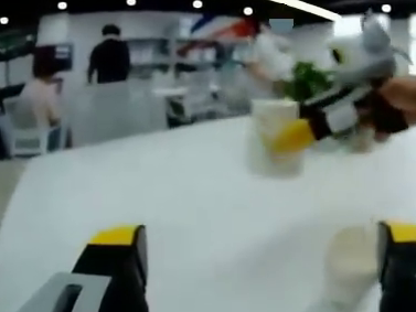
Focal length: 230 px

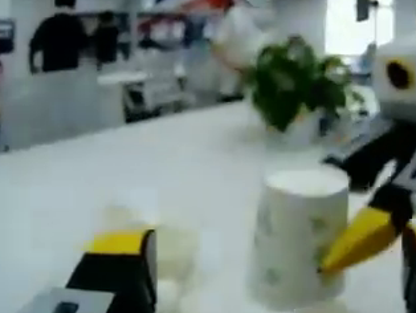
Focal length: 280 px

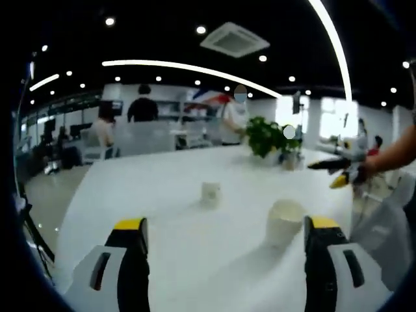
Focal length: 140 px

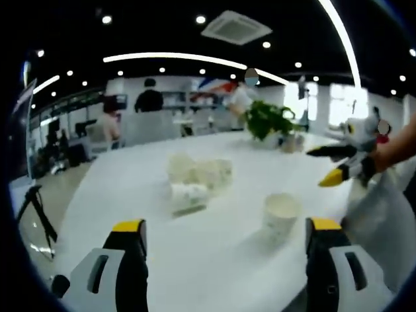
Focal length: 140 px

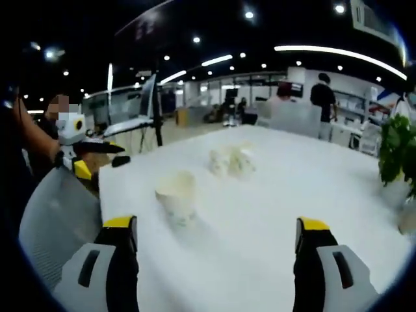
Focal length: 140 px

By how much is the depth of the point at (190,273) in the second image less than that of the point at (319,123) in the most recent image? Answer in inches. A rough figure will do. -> 17
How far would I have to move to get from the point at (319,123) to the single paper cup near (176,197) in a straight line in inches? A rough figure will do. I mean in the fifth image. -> 43
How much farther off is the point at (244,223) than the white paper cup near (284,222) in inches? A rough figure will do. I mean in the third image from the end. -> 6
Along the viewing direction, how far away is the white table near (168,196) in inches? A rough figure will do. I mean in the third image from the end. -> 17
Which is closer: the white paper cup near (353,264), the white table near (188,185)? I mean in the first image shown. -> white paper cup
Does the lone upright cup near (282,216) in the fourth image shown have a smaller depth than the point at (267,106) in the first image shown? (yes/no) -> Yes
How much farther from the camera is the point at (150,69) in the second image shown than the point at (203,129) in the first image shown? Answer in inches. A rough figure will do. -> 67
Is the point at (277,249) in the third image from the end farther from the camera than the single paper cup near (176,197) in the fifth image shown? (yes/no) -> Yes
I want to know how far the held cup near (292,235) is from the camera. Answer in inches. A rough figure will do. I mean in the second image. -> 6
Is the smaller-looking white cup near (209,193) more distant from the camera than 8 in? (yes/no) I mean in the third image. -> Yes
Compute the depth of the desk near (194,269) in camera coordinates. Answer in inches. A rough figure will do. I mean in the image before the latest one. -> 7
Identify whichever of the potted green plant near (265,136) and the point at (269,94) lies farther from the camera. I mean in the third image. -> point at (269,94)
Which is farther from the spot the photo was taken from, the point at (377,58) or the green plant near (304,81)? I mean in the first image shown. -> green plant near (304,81)
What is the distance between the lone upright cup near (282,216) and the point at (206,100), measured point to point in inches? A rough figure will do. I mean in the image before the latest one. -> 229
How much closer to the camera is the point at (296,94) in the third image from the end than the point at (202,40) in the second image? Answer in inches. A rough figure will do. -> 131
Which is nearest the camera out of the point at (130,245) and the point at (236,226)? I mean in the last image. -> point at (130,245)
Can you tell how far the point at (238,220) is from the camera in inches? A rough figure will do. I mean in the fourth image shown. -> 11
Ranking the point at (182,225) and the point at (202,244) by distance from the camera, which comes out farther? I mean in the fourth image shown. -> point at (182,225)
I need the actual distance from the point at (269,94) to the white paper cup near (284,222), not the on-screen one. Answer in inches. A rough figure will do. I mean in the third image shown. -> 263
